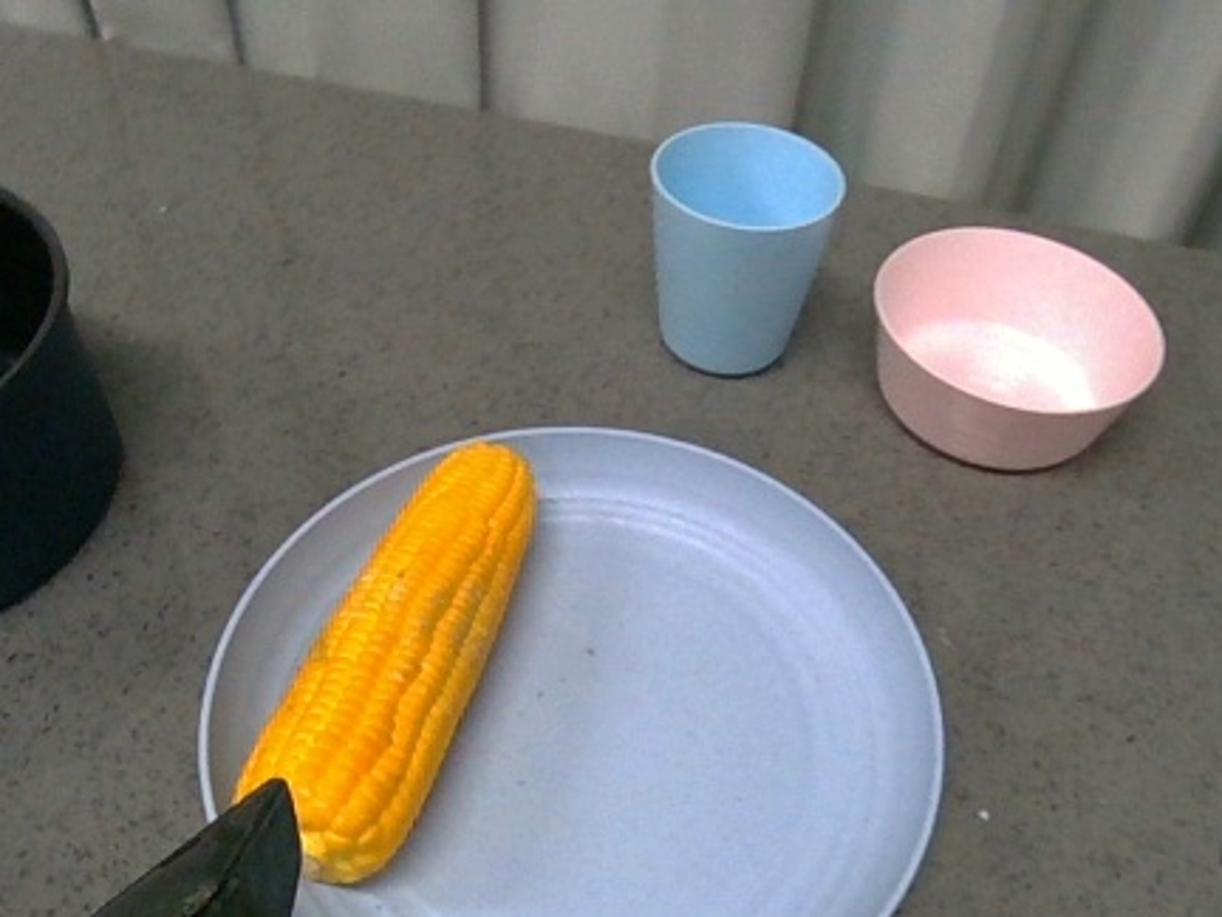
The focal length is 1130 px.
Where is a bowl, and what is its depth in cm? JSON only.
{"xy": [1016, 346], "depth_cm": 51.1}
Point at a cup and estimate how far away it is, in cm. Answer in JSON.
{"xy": [745, 191], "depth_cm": 48.2}
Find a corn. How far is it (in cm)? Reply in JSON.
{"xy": [360, 728], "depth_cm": 30.2}
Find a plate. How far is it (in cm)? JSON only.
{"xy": [677, 825], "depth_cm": 34.2}
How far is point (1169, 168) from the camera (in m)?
0.571
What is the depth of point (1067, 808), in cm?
36.2
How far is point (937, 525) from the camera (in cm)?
44.0
